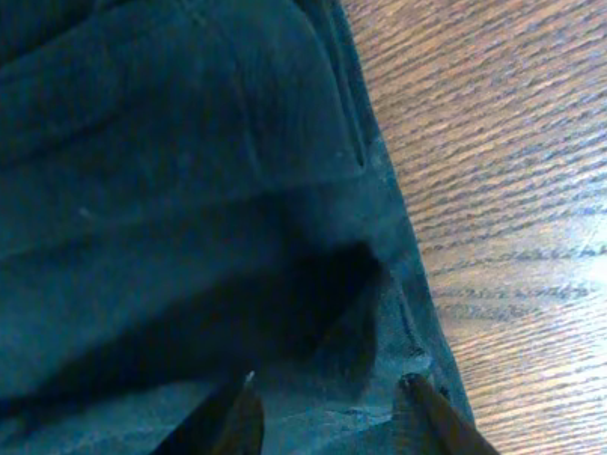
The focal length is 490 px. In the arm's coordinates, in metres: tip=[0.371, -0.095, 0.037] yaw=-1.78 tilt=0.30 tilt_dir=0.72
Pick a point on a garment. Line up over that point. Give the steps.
Garment: at (130, 234)
Spot straight below the gripper: (359, 314)
Offset right in the picture ≈ -0.069 m
Offset up in the picture ≈ 0.017 m
Picture right, in the arm's axes = (cos(yaw), sin(yaw)) = (cos(-1.78), sin(-1.78)) = (-0.208, -0.978)
Picture up, in the arm's axes = (-sin(yaw), cos(yaw)) = (0.978, -0.208)
Move = offset right * picture right + offset up * picture up = -0.069 * (-0.208, -0.978) + 0.017 * (0.978, -0.208) = (0.031, 0.064) m
New position = tip + move = (0.371, -0.095) + (0.031, 0.064) = (0.402, -0.031) m
Length of the move = sqrt(0.031^2 + 0.064^2) = 0.071 m
Lined up before moving (within 0.02 m)? 0.071 >= 0.02, so no
